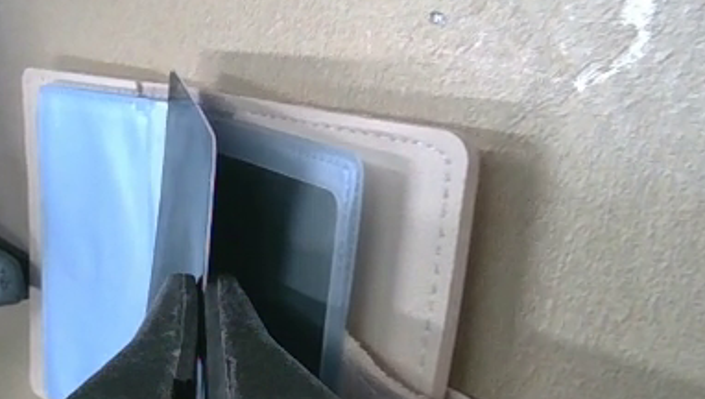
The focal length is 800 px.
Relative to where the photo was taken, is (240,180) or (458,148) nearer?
(458,148)

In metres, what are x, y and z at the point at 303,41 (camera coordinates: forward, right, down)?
(0.157, -0.010, -0.031)

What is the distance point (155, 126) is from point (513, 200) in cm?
8.6

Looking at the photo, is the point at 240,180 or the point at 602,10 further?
the point at 240,180

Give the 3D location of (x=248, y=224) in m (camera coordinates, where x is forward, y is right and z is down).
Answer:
(0.160, -0.021, 0.005)

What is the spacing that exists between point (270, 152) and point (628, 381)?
2.89 inches

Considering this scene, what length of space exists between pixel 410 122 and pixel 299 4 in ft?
0.122

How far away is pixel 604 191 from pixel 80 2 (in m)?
0.159

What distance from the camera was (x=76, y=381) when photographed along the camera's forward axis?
0.710 ft

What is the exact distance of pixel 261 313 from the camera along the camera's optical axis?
0.157 metres

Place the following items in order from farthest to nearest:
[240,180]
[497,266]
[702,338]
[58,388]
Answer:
[58,388] > [240,180] > [497,266] > [702,338]

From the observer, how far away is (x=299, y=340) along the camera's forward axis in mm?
151

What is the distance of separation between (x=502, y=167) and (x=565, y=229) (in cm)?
1.4

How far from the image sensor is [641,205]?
11.5cm

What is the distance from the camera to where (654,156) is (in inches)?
4.46

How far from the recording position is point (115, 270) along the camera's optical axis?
19.6 centimetres

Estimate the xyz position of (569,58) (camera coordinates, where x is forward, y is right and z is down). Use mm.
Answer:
(120, 30, -20)

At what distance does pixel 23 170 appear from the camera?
0.253 m

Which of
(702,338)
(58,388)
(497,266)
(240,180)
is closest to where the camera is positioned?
(702,338)

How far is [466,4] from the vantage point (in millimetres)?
132

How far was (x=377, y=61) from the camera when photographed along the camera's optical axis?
0.475ft

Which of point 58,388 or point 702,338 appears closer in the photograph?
point 702,338

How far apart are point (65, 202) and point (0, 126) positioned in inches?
2.83
